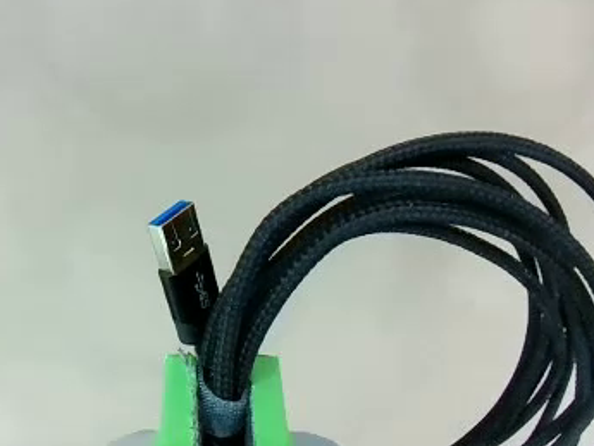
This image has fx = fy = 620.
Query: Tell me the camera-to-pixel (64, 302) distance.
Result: 32.1 centimeters.
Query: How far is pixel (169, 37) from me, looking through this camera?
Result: 27.5 centimeters.
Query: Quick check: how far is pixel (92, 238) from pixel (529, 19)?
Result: 24.1 centimeters.
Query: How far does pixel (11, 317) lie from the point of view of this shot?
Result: 32.6 centimeters.
